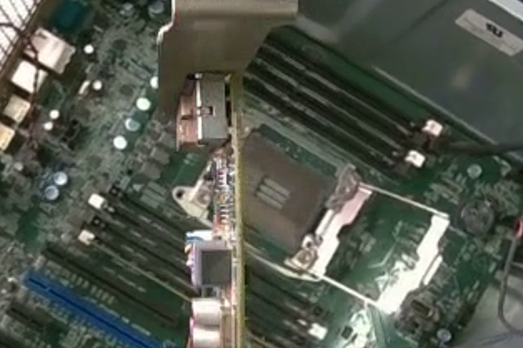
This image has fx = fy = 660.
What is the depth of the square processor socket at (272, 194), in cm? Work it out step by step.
Real span ≈ 4.6 cm
Opposite edges: (253, 228), (292, 160)
Span in pixels = √((292 − 253)² + (228 − 160)²) = 78 px
Depth = focal length × real span ÷ span in pixels = 660 × 4.6 ÷ 78 = 38.9 cm
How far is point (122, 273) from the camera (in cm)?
38.9
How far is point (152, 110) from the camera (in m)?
0.387
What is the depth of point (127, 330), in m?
0.382
